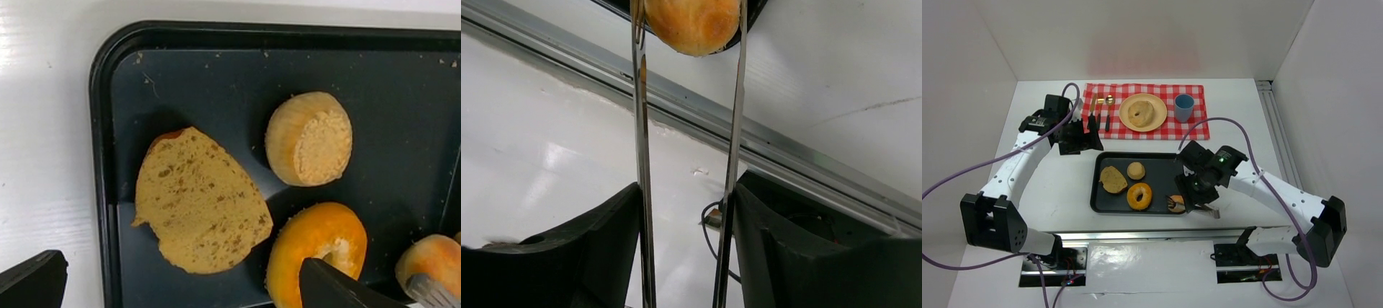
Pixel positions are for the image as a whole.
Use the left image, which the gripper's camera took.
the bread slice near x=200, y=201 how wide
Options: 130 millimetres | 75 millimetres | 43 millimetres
75 millimetres
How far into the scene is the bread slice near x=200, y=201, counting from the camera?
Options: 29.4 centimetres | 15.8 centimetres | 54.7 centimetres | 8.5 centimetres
29.4 centimetres
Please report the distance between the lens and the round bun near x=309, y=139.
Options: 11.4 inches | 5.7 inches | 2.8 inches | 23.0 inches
11.4 inches
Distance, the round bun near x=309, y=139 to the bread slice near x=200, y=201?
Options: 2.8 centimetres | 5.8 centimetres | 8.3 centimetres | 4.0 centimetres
8.3 centimetres
